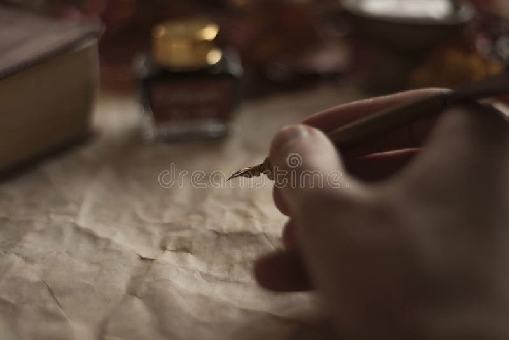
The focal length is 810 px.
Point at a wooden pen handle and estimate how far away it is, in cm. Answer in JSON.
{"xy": [387, 120], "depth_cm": 29.0}
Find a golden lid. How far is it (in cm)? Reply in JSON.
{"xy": [186, 43], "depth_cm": 39.9}
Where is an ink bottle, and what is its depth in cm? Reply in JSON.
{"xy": [188, 83], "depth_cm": 40.4}
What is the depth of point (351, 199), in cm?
26.5
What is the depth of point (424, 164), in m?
0.269
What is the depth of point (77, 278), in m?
0.326
